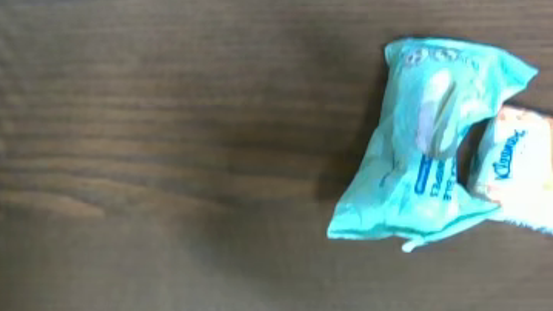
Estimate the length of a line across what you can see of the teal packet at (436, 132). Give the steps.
Real span ≈ 11.0 cm
Endpoints: (404, 250), (462, 42)
Apparent span = √((462 − 404)² + (250 − 42)²) = 216 px
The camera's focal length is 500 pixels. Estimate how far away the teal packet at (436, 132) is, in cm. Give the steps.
Depth = focal length × real span ÷ apparent span = 500 × 11.0 ÷ 216 = 25.5 cm
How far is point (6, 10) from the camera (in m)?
0.322
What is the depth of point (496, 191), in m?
0.235
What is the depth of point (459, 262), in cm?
25.7
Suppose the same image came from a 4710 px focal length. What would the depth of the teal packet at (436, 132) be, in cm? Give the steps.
Depth = focal length × real span ÷ apparent span = 4710 × 11.0 ÷ 216 = 239.9 cm
